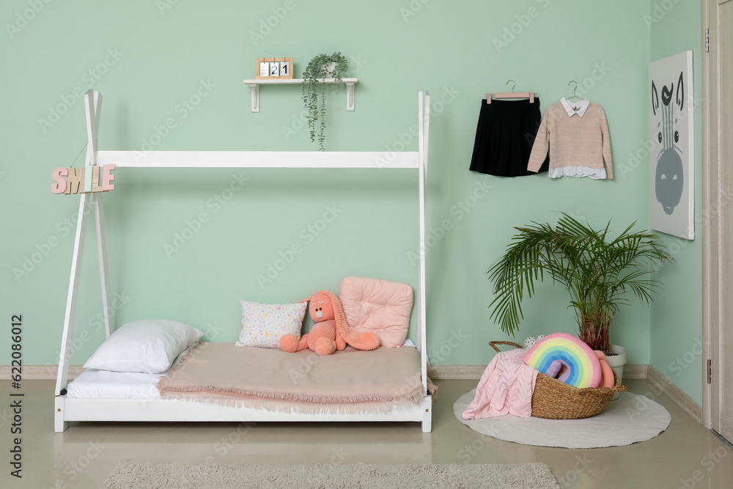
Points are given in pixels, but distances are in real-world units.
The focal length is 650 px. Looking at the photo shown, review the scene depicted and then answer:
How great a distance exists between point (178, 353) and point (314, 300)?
0.78 metres

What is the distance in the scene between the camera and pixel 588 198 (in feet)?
12.2

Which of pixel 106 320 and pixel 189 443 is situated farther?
pixel 106 320

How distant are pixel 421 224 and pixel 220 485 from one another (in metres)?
1.40

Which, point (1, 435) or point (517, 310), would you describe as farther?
point (517, 310)

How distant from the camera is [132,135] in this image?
370 cm

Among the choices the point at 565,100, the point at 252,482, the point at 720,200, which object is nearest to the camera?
the point at 252,482

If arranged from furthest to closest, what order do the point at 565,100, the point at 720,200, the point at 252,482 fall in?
the point at 565,100 → the point at 720,200 → the point at 252,482

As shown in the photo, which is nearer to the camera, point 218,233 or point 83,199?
point 83,199

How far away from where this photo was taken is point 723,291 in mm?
2908

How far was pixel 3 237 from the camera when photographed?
3744 millimetres

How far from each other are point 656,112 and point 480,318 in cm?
148

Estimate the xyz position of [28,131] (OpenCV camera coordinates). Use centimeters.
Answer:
(-193, -64, 370)

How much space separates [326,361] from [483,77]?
1.80 meters

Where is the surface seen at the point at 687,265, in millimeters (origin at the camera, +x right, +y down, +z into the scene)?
(1608, 107, 3254)

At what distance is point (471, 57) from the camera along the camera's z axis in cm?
365

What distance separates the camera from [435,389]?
10.1 ft

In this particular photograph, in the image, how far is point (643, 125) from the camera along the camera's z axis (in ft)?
12.0

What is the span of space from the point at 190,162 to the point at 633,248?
2.27 m

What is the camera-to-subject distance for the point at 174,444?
286 cm

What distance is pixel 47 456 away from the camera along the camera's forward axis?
274 centimetres

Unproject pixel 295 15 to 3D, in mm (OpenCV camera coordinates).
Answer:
(-401, -1289, 3645)

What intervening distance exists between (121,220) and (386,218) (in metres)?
1.53
